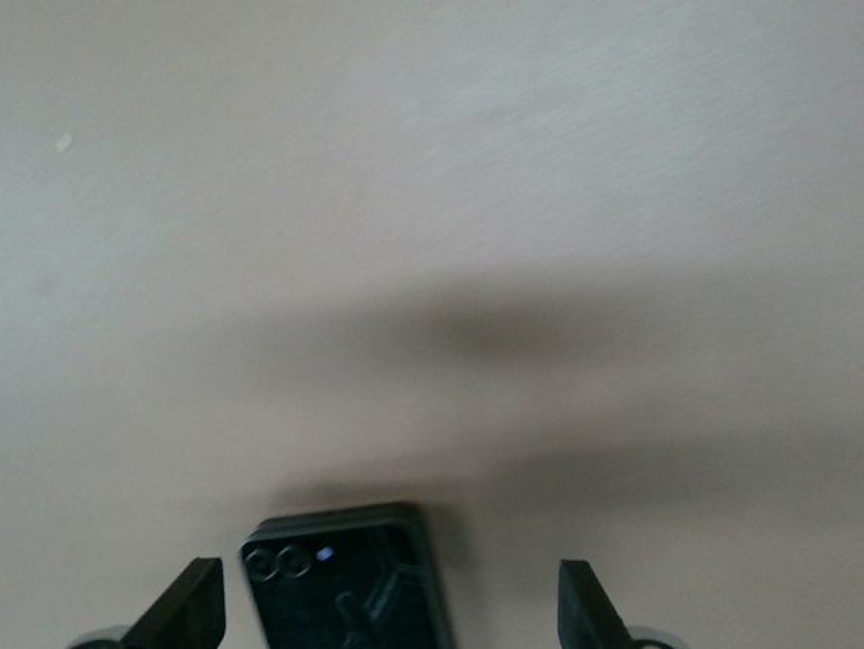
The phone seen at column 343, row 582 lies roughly 0.054 m from the fingertips.
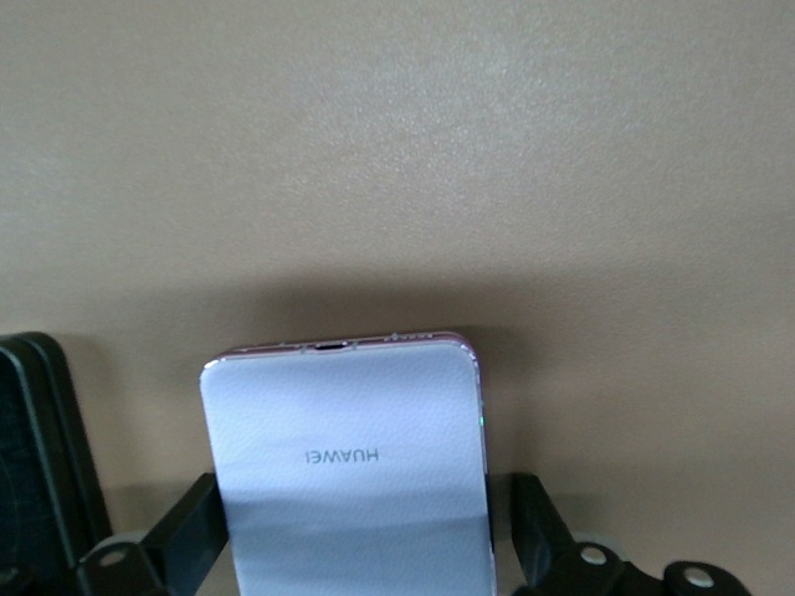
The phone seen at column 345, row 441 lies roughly 0.045 m from the fingertips.
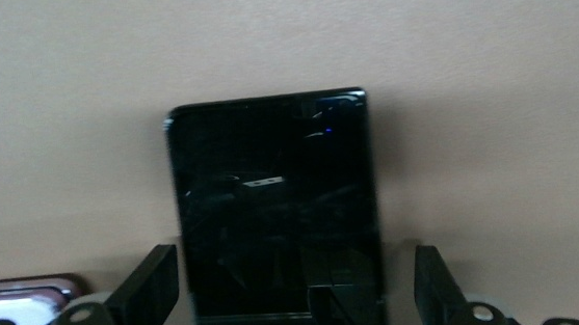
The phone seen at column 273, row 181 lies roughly 0.049 m from the fingertips.
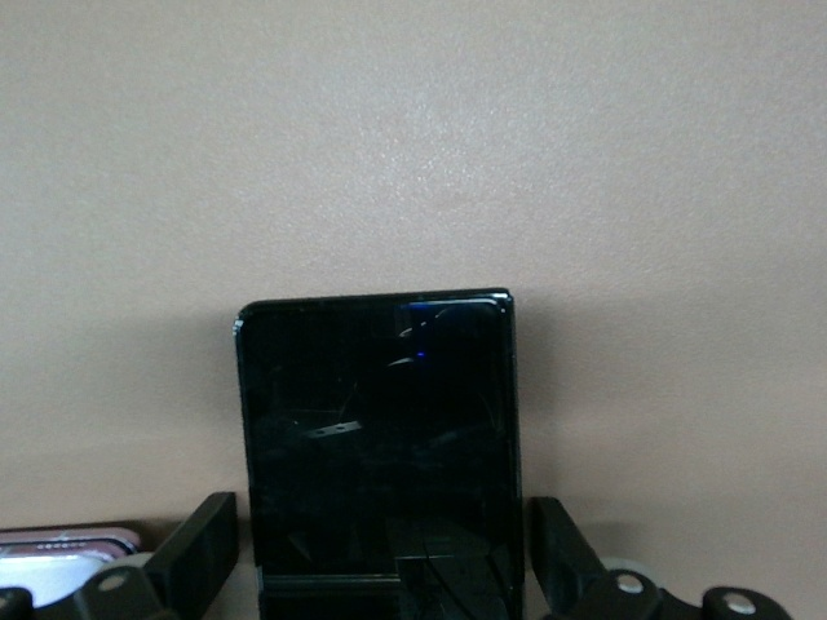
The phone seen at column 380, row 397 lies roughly 0.064 m from the fingertips.
